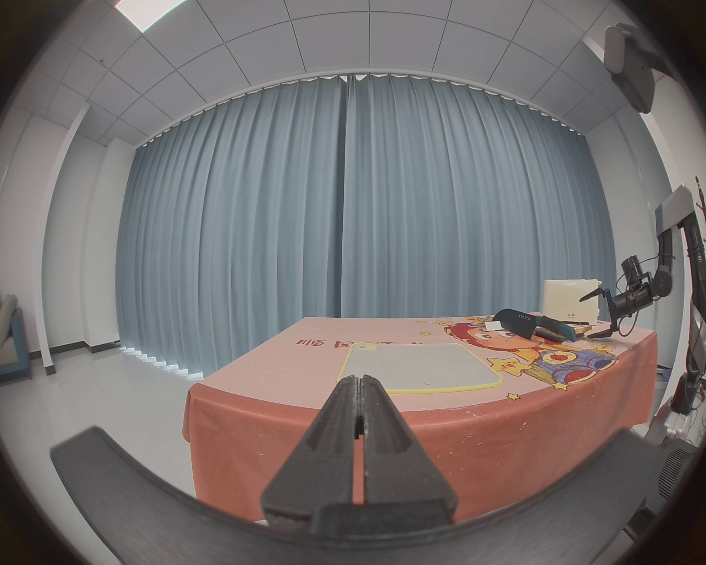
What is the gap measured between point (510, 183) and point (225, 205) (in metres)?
2.277

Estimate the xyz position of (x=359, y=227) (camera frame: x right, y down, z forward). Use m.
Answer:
(0.052, -0.356, 1.233)

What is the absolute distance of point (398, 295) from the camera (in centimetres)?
122.2

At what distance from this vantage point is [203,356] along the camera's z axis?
4.413ft

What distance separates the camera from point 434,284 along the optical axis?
3.943 feet

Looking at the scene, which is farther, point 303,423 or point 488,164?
point 488,164

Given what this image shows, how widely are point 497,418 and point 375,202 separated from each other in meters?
1.253

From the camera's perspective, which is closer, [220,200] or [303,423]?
[303,423]

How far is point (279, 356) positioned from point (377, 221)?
3.509 feet

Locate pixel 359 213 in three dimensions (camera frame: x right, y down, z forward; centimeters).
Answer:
(5.0, -45.7, 123.0)

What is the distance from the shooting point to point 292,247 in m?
1.254

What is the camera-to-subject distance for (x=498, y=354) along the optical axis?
1.031ft

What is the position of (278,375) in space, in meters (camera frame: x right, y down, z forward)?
(-0.116, 0.146, 0.272)

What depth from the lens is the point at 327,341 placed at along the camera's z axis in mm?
456

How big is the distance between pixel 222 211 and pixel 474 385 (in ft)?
5.755

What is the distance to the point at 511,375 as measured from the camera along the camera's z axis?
22.8cm

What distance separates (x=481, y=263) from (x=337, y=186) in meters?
1.136

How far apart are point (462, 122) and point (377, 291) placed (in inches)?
62.60

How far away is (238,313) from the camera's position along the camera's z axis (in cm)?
131.2

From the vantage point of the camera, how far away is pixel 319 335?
1.649 feet
